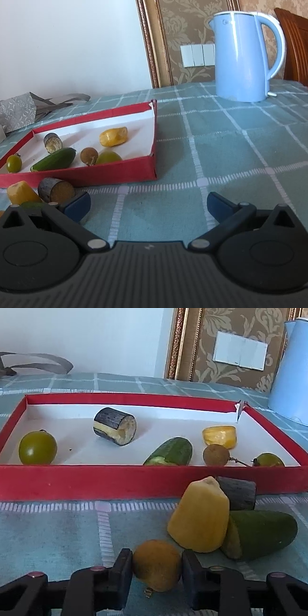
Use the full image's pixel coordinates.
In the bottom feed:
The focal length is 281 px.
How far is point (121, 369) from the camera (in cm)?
76.7
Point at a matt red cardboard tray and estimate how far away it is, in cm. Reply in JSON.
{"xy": [92, 479], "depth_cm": 20.3}
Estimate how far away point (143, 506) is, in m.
0.223
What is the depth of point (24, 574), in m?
0.151
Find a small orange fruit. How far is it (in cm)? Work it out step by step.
Pixel: (157, 570)
Opposite edges: (157, 539), (157, 592)
Apparent size = 592 - 539 = 53 px
True size ≈ 2.8 cm
Distance from the camera = focal length * true size / apparent size = 281 * 2.8 / 53 = 14.8 cm
